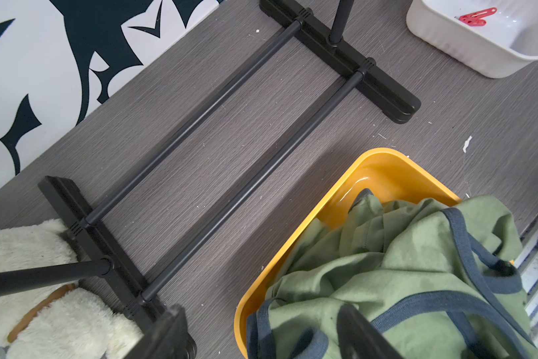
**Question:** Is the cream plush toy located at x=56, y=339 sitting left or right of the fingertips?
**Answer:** left

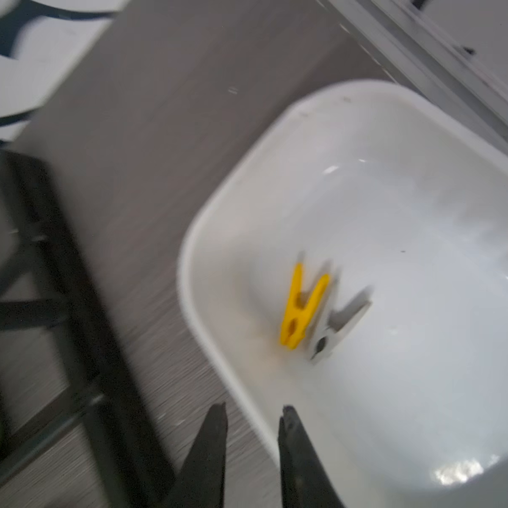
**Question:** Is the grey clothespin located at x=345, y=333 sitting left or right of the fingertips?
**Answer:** right

